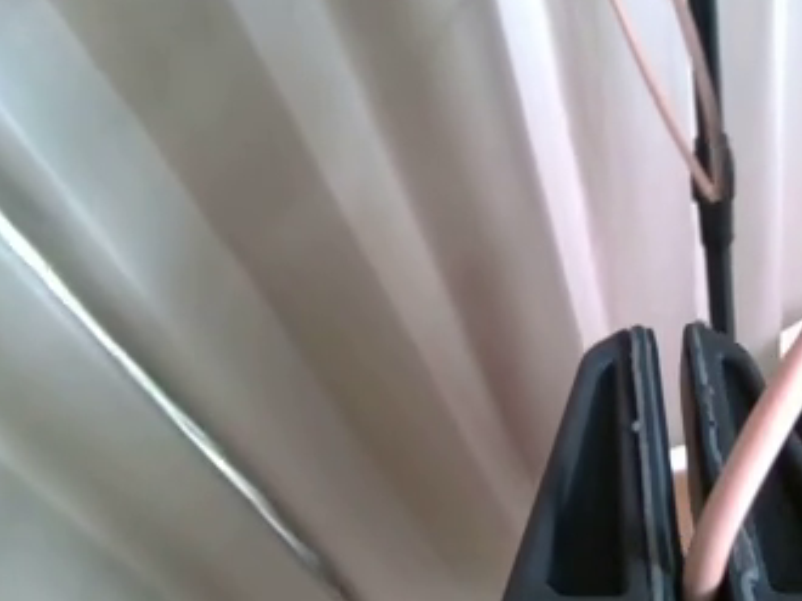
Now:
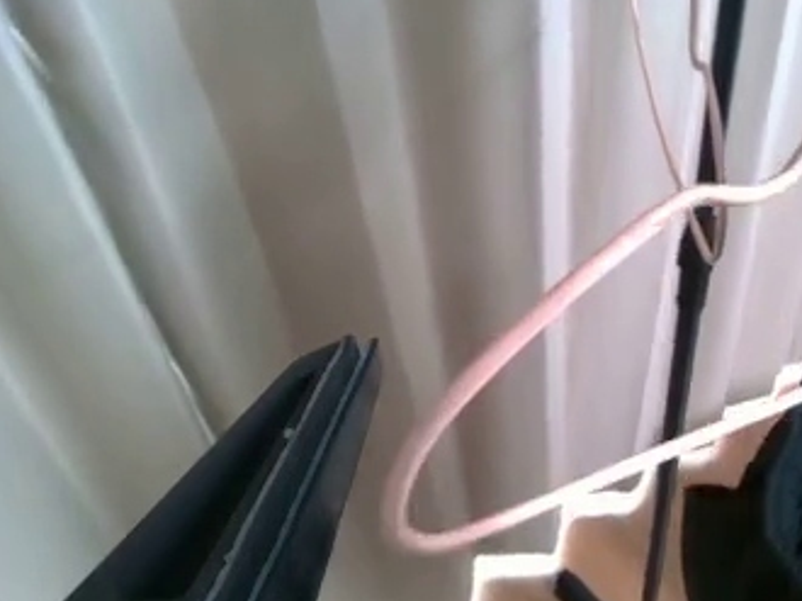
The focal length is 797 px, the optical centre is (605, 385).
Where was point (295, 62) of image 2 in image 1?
[222, 62]
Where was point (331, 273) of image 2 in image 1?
[323, 284]
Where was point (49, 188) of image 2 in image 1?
out of view
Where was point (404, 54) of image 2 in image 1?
[342, 27]
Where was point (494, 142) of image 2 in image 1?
[466, 104]
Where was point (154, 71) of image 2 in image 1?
[68, 107]
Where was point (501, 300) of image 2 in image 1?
[514, 274]
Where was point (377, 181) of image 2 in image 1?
[348, 175]
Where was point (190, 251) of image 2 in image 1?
[164, 293]
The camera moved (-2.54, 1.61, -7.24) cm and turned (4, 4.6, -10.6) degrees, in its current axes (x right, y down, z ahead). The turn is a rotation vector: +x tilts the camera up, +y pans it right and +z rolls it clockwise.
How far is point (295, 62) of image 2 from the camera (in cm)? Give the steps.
Match in image 1: (222, 62)
Lens distortion: small
Corrected for the turn = (222, 62) rotated by (-4, -4.6, 10.6) degrees = (216, 43)
Disparity in x = 216 - 295 = -79 px
Pixels from centre = 216 - 605 = -389 px
Depth = (focal length · move right - pixels from centre · move ahead) / disparity = (797 · (-2.54) - (-389) · (-7.24)) / (-79) = (-2024.38 - 2816.36) / (-79) = -4840.74 / (-79) = 61.3 cm
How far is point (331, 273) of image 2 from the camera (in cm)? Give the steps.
Match in image 1: (323, 284)
Lens distortion: small
Corrected for the turn = (323, 284) rotated by (-4, -4.6, 10.6) degrees = (271, 280)
Disparity in x = 271 - 331 = -60 px
Pixels from centre = 271 - 605 = -334 px
Depth = (focal length · move right - pixels from centre · move ahead) / disparity = (797 · (-2.54) - (-334) · (-7.24)) / (-60) = (-2024.38 - 2418.16) / (-60) = -4442.54 / (-60) = 74.0 cm
